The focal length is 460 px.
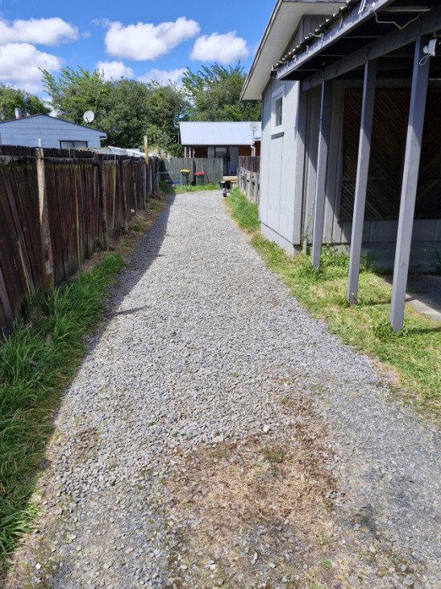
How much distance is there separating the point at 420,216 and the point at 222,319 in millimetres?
3898

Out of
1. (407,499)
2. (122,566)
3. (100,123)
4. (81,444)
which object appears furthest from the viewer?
(100,123)

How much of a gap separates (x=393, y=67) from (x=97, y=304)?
4758 mm

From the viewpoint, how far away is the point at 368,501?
8.36 feet

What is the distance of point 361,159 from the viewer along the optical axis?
5226mm

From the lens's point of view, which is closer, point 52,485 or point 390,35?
point 52,485

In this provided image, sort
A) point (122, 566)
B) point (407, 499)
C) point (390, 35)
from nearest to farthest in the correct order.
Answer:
1. point (122, 566)
2. point (407, 499)
3. point (390, 35)

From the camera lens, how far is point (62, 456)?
2.93 meters

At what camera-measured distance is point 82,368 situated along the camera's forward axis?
4112mm

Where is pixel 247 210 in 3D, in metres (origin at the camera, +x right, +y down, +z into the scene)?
(0.74, -2.34, 13.13)

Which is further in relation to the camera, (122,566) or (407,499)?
(407,499)

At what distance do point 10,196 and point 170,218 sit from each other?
9.95 m

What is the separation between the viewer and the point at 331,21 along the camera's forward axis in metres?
4.51

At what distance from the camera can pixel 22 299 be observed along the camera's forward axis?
4.34m

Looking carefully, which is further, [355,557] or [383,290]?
[383,290]

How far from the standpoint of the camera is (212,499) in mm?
2576

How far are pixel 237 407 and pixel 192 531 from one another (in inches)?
48.0

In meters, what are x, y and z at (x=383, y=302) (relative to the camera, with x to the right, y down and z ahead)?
(1.96, 0.09, 5.64)

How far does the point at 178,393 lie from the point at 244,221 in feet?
28.9

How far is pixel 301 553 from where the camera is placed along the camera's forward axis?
2.23 m

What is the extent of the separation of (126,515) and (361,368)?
8.02 ft

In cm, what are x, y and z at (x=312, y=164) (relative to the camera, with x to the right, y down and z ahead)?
(144, -204, 734)

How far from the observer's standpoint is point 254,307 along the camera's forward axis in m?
5.79
